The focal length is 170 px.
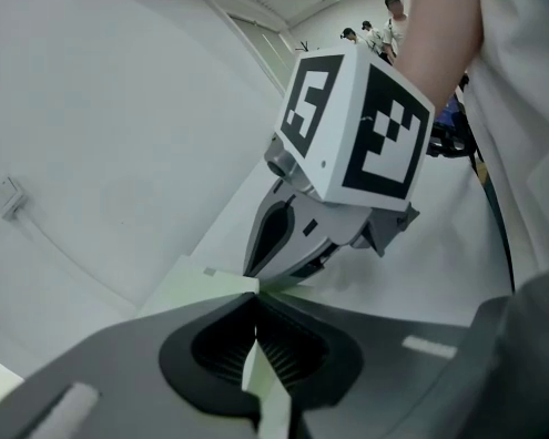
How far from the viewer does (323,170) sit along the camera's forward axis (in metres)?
0.081

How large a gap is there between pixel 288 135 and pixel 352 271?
181mm

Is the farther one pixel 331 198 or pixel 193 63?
pixel 193 63

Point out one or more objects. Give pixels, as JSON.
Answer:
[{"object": "cable", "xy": [41, 231]}, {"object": "folder", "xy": [199, 287]}]

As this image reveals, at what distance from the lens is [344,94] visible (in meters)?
0.064

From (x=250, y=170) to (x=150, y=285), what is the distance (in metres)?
0.664

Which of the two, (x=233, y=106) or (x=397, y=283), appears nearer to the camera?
(x=397, y=283)

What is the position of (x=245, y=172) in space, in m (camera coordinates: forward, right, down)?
(0.796, -0.140, -0.233)

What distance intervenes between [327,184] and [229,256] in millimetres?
305

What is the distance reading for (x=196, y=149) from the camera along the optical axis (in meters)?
0.588

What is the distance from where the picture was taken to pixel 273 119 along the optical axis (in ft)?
3.776

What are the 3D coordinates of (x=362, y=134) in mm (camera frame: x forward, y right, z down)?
(71, 42, -40)

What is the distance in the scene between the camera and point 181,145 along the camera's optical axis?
0.533 meters

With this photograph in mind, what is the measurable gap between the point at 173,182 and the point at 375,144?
1.915 feet

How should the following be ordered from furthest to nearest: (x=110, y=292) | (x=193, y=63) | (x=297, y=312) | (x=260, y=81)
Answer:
(x=260, y=81) > (x=193, y=63) > (x=110, y=292) > (x=297, y=312)

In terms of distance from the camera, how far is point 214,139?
2.189 feet

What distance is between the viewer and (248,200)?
1.563 ft

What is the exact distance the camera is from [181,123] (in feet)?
1.768
